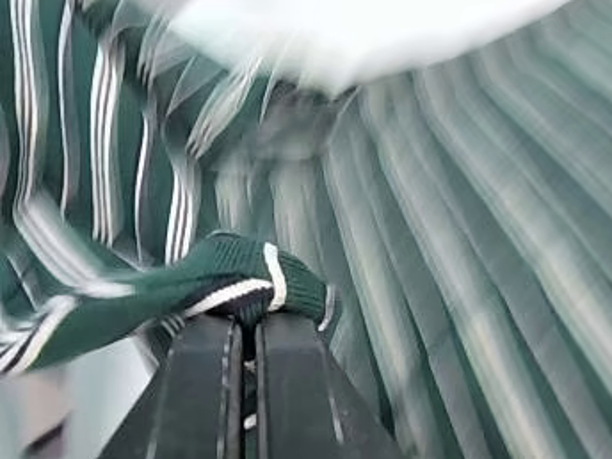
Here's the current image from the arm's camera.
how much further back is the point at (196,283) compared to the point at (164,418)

roughly 2.9 cm

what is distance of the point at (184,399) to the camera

roughly 6.3 cm

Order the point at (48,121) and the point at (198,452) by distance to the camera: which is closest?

the point at (198,452)

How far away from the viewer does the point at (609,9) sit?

roughly 33.8 cm

